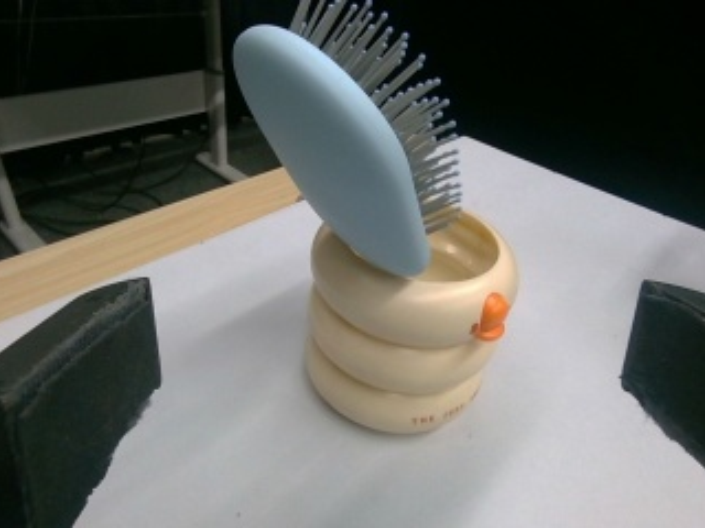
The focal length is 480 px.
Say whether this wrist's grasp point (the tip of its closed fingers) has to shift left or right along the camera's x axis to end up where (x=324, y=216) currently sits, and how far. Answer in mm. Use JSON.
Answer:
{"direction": "left", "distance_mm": 19}

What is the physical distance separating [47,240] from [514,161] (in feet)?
4.613

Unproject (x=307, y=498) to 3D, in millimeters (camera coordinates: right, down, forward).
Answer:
(-21, 110, 224)

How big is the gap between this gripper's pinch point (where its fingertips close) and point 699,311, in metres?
0.060

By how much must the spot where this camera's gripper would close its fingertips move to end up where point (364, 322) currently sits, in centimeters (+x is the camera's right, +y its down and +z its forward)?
(-0.3, 1.8, 9.8)

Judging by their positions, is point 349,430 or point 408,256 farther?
point 349,430

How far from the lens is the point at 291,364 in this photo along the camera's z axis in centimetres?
28.9

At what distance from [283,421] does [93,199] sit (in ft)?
5.450

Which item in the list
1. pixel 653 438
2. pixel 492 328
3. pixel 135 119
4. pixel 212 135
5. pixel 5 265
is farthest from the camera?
pixel 212 135

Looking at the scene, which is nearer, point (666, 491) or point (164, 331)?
point (666, 491)

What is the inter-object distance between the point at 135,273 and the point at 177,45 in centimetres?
156.8

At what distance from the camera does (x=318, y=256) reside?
0.225 metres

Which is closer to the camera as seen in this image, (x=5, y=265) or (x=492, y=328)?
(x=492, y=328)

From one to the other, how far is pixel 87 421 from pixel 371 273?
0.148 meters

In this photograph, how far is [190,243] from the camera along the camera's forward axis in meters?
0.408

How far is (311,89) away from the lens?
0.419 ft

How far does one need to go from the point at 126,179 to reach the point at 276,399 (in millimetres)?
1746

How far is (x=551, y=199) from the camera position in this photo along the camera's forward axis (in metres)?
0.512

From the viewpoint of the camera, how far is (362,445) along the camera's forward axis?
0.250 m

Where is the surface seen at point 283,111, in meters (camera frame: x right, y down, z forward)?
(-0.021, -0.046, 0.143)

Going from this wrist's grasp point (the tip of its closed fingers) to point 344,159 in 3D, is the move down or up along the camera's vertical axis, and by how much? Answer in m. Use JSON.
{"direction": "up", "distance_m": 0.039}

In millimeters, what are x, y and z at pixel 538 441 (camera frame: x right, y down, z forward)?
(103, 98, 264)

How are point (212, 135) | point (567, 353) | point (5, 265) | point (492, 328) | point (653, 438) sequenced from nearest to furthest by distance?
point (492, 328) < point (653, 438) < point (567, 353) < point (5, 265) < point (212, 135)

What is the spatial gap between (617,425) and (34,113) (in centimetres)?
161.1

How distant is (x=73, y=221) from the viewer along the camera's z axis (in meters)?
1.521

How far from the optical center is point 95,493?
0.702ft

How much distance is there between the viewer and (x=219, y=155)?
1.840 m
